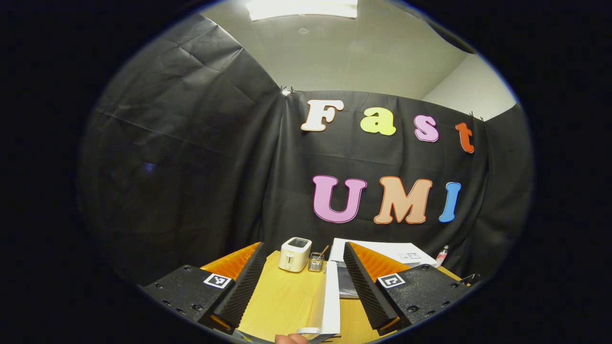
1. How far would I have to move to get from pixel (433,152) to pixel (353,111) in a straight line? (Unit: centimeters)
62.8 centimeters.
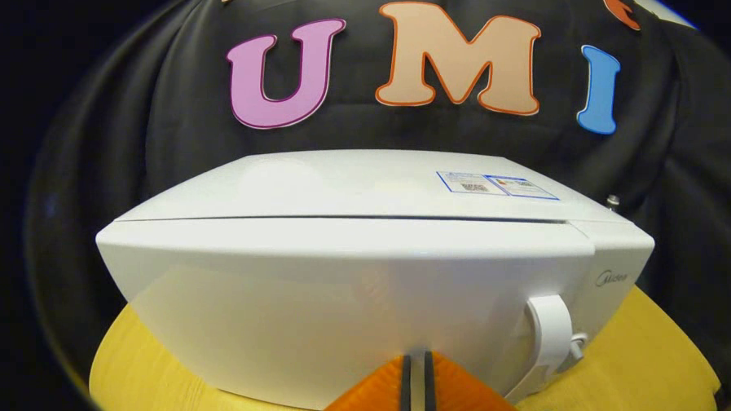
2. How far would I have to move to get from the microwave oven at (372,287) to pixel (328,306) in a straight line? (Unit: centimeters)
2.5 centimeters.
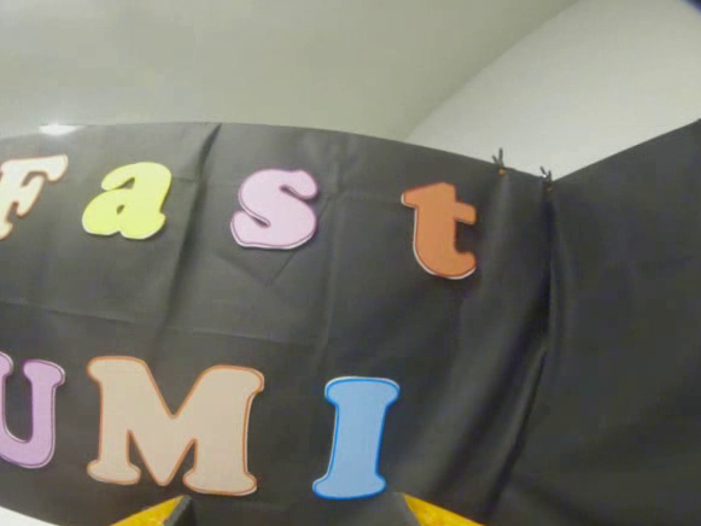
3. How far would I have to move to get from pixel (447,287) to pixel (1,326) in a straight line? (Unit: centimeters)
108.1 centimeters.
